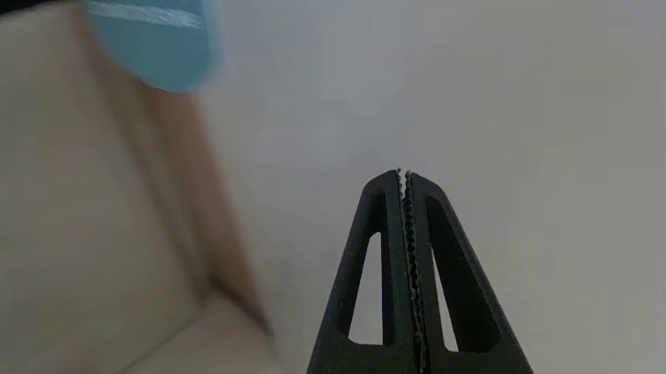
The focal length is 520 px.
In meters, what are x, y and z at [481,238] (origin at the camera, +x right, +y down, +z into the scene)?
(0.118, 0.041, 0.406)

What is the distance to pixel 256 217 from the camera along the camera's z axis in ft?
2.391

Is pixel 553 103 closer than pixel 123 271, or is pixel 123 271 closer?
pixel 553 103

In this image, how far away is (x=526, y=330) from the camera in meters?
0.430

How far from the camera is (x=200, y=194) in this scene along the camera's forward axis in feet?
3.274

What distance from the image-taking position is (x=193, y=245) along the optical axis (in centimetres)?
102.3

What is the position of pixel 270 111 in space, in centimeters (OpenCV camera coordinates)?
(-6.2, -7.5, 53.1)

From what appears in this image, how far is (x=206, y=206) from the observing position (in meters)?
1.017

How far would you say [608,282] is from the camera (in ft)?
1.113

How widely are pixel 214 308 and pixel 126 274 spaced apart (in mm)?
235

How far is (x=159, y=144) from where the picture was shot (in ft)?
3.008

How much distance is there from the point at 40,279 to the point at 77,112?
0.879 feet

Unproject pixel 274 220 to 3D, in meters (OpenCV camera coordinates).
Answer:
(-0.076, 0.045, 0.685)

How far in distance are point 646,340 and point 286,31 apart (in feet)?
1.178

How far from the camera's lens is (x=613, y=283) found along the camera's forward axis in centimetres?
33.7

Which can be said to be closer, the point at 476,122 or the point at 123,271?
the point at 476,122

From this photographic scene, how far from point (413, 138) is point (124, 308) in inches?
29.43

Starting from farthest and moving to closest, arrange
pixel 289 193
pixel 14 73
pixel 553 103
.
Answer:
pixel 14 73 > pixel 289 193 > pixel 553 103

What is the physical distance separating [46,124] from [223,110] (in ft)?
1.159

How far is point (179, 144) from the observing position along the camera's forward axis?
3.102ft

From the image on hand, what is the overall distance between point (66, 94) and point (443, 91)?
65.6 centimetres

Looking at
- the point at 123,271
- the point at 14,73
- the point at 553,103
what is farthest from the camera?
the point at 123,271
